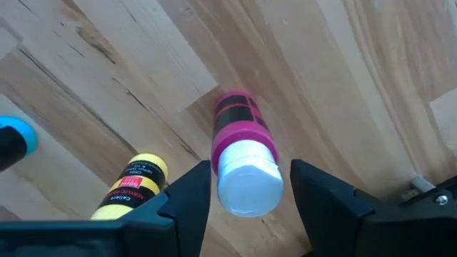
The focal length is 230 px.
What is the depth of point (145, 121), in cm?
18.2
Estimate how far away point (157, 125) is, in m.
0.184
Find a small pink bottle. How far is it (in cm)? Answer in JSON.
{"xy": [243, 153], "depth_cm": 9.4}
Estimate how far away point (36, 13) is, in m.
0.150
